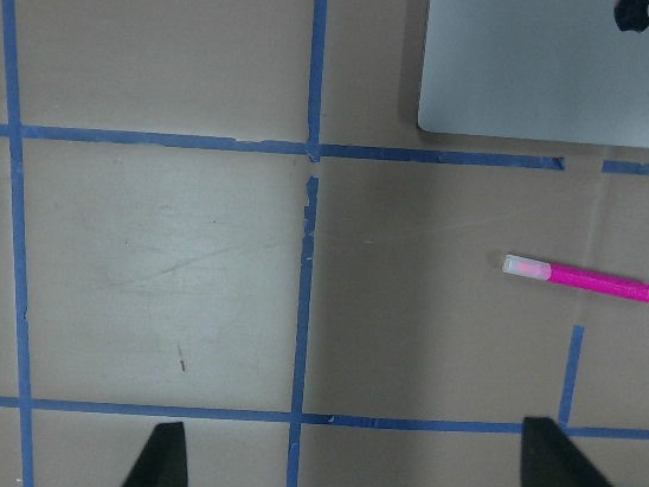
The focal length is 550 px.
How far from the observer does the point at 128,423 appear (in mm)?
491

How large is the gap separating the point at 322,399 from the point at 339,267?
0.404ft

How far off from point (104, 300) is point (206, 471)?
0.601 ft

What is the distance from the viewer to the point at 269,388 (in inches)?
19.25

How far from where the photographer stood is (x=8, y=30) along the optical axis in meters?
0.41

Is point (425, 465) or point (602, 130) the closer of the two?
point (602, 130)

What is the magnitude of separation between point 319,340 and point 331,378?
0.04 m

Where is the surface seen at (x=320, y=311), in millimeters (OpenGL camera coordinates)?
(-4, -58, -474)

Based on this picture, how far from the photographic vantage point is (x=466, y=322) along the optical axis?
482 mm

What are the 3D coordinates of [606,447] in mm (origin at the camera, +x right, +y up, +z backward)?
(259, -187, -515)

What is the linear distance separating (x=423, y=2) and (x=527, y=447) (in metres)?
0.37

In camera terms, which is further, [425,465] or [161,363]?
[425,465]

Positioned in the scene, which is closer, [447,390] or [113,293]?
[113,293]

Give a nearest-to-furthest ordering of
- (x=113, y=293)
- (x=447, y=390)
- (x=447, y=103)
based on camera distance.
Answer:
(x=447, y=103) < (x=113, y=293) < (x=447, y=390)

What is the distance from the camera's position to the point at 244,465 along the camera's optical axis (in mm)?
505

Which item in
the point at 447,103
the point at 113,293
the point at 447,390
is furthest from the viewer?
the point at 447,390

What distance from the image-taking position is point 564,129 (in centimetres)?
43.8

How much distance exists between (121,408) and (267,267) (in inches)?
7.30

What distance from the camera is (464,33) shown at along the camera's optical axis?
0.42 metres

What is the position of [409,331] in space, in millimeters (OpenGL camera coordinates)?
(73, -76, -482)

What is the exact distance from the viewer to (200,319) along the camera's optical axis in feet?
1.55

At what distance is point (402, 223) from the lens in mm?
460

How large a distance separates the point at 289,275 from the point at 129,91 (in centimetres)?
19.6
